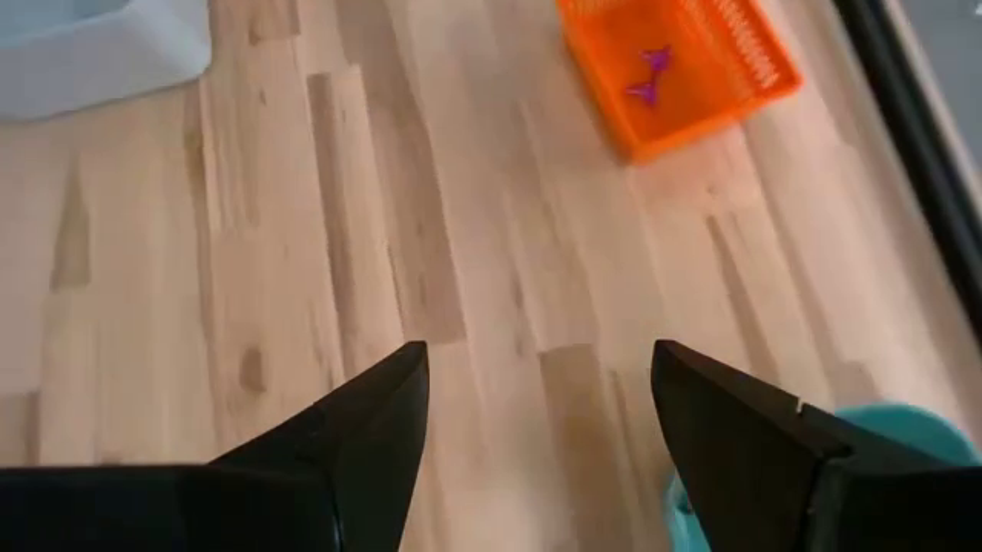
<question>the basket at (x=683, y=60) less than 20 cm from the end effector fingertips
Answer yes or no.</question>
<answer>No</answer>
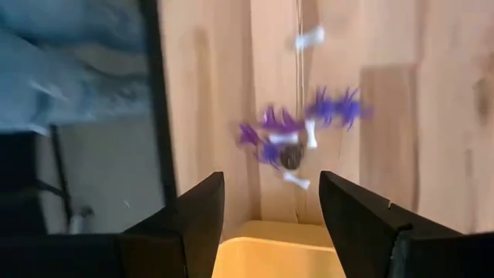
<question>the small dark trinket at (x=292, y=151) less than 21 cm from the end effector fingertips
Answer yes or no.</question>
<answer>Yes</answer>
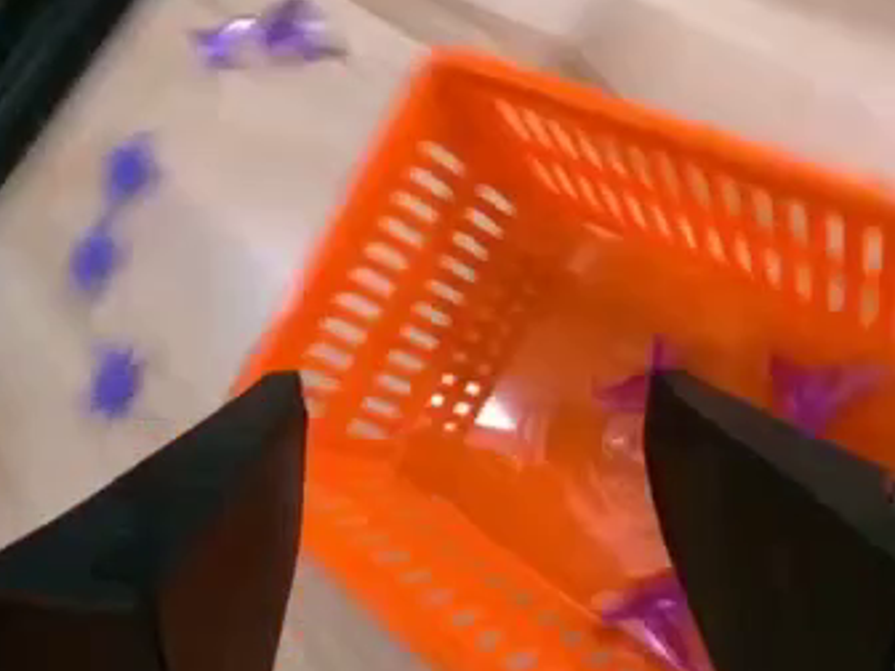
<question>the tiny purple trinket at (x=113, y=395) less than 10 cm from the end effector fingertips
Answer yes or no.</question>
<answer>No</answer>
